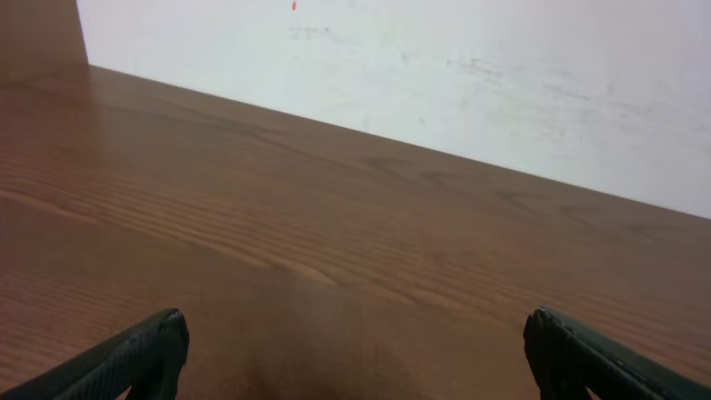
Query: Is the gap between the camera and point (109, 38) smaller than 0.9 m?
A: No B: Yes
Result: B
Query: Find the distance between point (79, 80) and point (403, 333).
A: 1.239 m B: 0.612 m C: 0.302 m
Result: B
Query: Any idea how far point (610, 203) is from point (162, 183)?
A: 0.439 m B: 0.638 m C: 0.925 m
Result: B
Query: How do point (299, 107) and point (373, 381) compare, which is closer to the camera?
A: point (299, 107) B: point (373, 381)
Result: B
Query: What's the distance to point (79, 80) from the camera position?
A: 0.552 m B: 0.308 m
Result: A
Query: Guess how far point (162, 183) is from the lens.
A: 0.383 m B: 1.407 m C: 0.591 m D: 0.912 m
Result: A
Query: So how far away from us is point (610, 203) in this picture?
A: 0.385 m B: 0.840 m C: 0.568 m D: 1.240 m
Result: C
